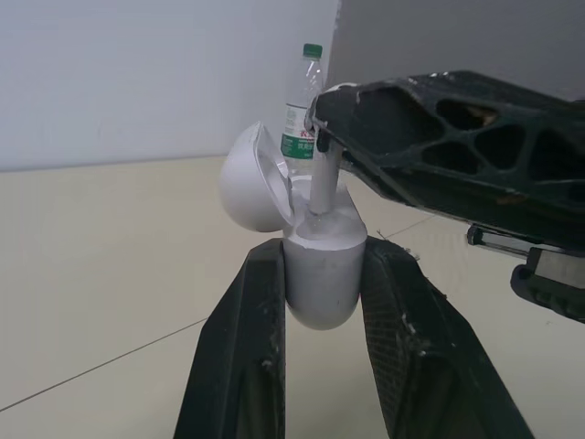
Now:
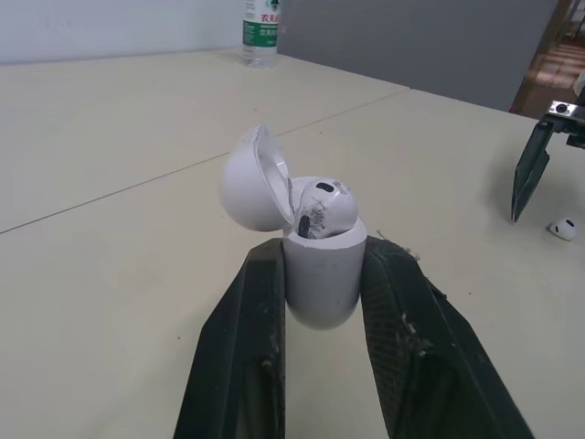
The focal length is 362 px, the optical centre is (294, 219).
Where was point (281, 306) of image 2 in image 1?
on the gripper
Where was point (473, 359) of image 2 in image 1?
on the gripper
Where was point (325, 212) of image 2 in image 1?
moved
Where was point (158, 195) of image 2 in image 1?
[187, 323]
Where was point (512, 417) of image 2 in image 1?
on the gripper
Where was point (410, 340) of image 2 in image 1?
on the gripper
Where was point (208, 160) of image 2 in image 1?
hidden
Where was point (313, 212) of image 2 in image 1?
moved
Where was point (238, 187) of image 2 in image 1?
moved
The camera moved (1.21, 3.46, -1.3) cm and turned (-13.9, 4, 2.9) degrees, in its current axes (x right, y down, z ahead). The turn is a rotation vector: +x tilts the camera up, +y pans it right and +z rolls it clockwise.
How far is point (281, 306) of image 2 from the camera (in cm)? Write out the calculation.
In image 1: it moves with the camera, so can't triangulate
Depth ≈ 6.8 cm
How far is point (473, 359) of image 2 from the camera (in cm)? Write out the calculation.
In image 1: it moves with the camera, so can't triangulate
Depth ≈ 6.0 cm
